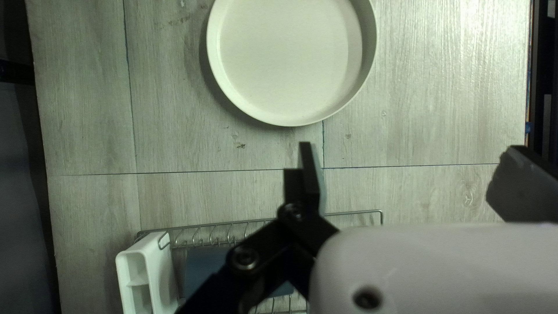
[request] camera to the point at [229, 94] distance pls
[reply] 47.5 centimetres
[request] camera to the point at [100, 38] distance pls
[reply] 49.5 centimetres
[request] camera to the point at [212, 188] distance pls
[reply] 51.2 centimetres
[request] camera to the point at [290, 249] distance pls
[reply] 10.0 centimetres
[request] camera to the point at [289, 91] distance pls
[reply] 48.4 centimetres
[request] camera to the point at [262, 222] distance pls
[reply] 51.3 centimetres
